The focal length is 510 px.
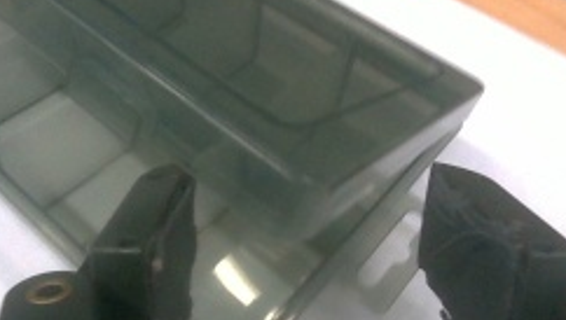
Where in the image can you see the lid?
(232, 47)

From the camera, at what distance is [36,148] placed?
19.9 cm

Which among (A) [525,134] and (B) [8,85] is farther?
(A) [525,134]

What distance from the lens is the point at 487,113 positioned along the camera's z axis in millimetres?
243

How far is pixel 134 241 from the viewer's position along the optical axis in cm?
6.9

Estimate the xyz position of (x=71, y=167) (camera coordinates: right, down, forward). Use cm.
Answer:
(-8.3, 0.3, 19.5)

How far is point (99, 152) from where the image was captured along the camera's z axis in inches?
7.88

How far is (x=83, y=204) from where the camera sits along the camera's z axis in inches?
7.27

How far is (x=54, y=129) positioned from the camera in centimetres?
20.6

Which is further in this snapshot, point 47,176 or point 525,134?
point 525,134

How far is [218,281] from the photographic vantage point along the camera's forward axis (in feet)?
0.57

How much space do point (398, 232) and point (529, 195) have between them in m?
0.06

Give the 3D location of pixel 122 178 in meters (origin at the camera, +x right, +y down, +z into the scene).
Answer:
(-0.062, 0.007, 0.194)

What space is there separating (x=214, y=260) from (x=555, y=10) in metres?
0.29

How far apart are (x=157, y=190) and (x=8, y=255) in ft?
0.38

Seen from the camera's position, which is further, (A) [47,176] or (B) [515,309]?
(A) [47,176]

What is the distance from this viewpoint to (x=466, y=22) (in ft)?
0.94

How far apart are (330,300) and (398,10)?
7.05 inches
